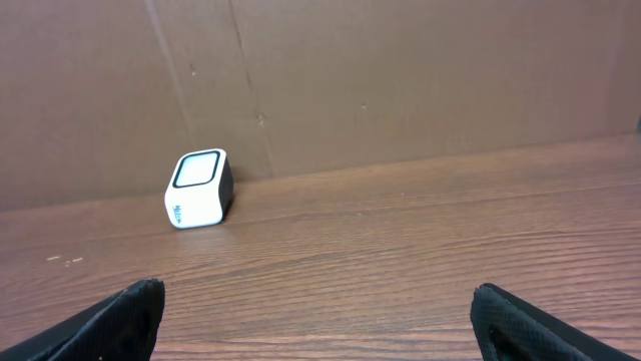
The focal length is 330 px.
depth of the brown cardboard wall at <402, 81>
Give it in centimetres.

56.7 centimetres, roughly.

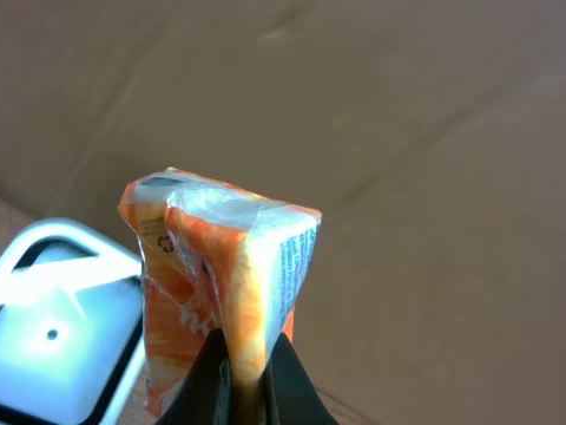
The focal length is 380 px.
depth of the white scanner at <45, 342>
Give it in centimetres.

16.9 centimetres, roughly.

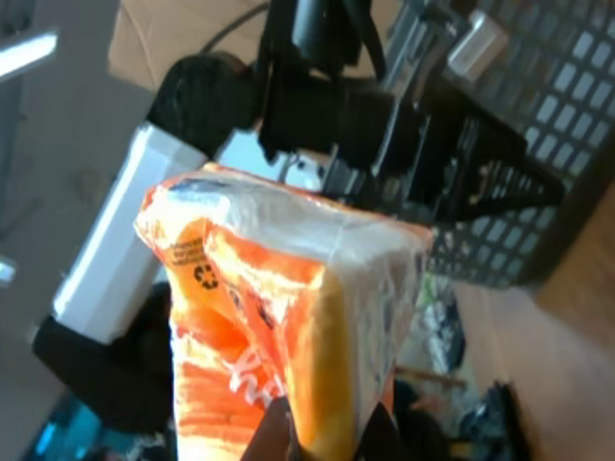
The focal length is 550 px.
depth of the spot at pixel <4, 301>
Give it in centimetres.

437.9 centimetres, roughly.

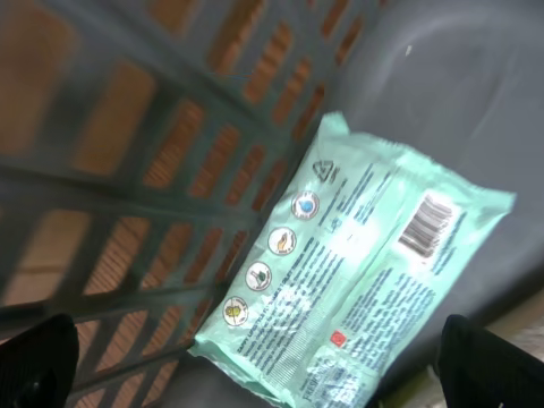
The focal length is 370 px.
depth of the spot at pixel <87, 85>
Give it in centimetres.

7.1 centimetres, roughly.

